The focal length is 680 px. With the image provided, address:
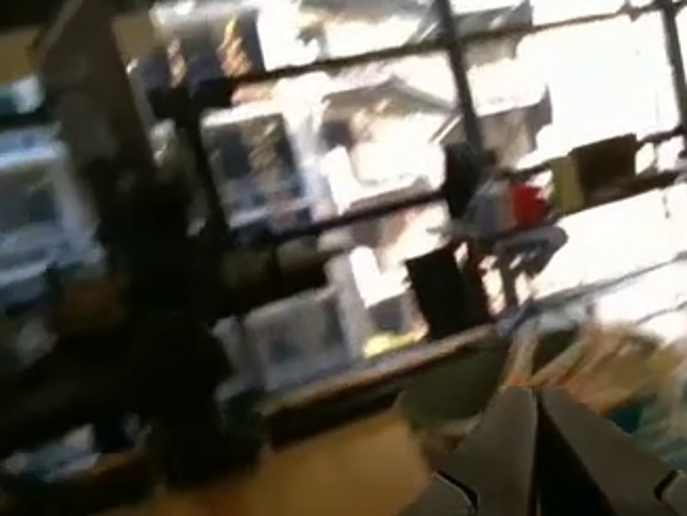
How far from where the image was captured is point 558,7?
3.96 meters

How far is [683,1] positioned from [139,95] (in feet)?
13.72

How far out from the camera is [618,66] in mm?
4079

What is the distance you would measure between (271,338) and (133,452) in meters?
2.97

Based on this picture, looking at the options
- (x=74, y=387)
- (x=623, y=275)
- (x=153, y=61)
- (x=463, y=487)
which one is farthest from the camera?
(x=623, y=275)

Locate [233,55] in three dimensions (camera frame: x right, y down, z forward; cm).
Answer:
(-54.1, -103.7, 371.2)

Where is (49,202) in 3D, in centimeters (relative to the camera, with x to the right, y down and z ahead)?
(-139.7, -26.2, 363.4)

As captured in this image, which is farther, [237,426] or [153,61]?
[153,61]

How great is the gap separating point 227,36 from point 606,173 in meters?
2.09

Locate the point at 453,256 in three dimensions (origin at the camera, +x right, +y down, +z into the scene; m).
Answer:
(0.603, -0.006, 3.653)

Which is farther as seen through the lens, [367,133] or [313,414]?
[367,133]

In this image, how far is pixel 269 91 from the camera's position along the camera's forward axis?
3.76 metres

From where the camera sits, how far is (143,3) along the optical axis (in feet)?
11.62

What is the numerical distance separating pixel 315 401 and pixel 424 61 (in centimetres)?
333.5

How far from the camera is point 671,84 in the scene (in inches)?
163.48

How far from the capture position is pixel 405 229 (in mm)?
3909

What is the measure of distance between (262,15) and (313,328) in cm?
166.6

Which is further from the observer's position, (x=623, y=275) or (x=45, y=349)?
(x=623, y=275)

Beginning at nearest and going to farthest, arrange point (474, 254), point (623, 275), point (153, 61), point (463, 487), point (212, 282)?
point (463, 487) → point (212, 282) → point (474, 254) → point (153, 61) → point (623, 275)

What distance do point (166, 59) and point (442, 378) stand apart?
341.3 centimetres

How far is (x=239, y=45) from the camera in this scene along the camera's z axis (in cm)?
371.3

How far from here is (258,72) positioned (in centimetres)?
374.2

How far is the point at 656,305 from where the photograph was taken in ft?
11.45
